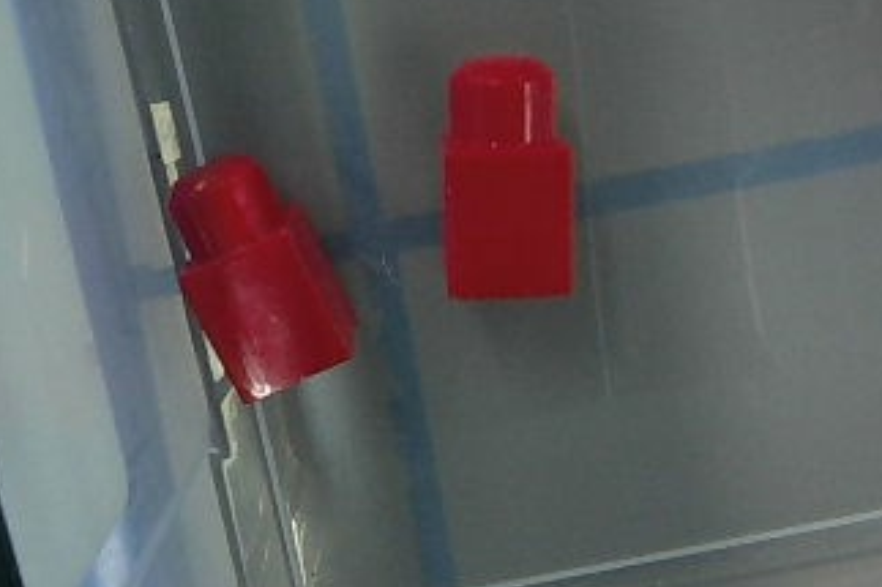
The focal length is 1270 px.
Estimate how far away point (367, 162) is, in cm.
34.3
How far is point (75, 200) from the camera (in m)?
0.345
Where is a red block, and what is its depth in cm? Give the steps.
Pixel: (506, 159)
Endpoints: (510, 58), (510, 298)
Apparent span = 298 - 58 = 240 px
Physical span ≈ 5.8 cm
Depth = focal length · physical span / apparent span = 1270 · 5.8 / 240 = 30.7 cm
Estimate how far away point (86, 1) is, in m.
0.334
